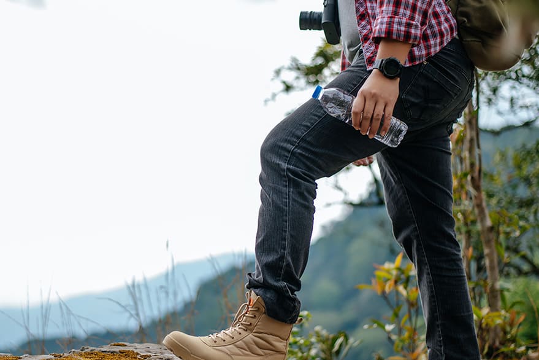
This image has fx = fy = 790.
Depth estimate for the tan hiking boot @ 239,347, please. I need it in metres. Digits only. -> 1.83
Depth estimate for the plastic water bottle @ 344,113, please. I need it in metres. Digits only. -> 1.79
Depth estimate for the shirt cuff, please. I need it in metres. Digits only. -> 1.71
Depth estimate for the point at 447,297, please. I need it in metres. Digits only. -> 2.05
Depth estimate for the point at 267,258, please. I need it in metres. Digits only. -> 1.77
Depth estimate for the point at 460,5, please. I need it in metres. Digits only. -> 1.82
How distant is the point at 447,297 from the tan hiking boot @ 239,347? I need it in metres. Digits only. -> 0.60
